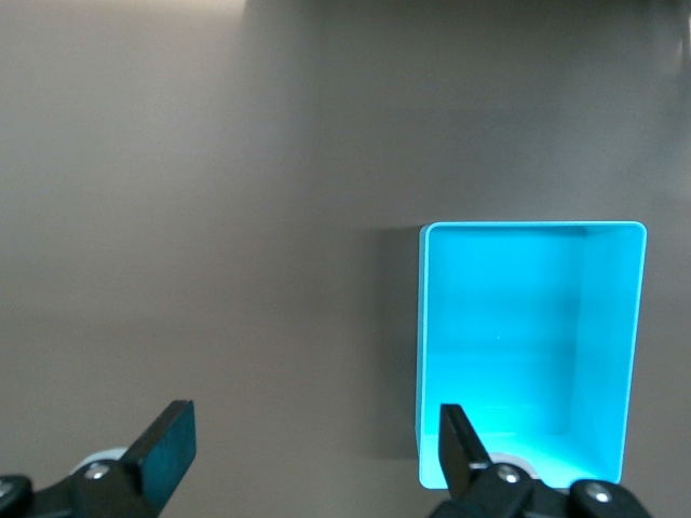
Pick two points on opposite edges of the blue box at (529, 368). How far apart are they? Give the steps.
Actual size ≈ 32.2 cm
Edge pixels: (527, 461), (533, 223)
Size in pixels = √((533 - 527)² + (461 - 223)²) = 238 px
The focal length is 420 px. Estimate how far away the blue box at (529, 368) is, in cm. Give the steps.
Depth = focal length × actual size / size in pixels = 420 × 32.2 / 238 = 56.8 cm
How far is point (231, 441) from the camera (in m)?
0.598
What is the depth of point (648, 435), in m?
0.587
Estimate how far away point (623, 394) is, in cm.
49.5
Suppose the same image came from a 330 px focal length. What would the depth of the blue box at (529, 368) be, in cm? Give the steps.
Depth = focal length × actual size / size in pixels = 330 × 32.2 / 238 = 44.6 cm
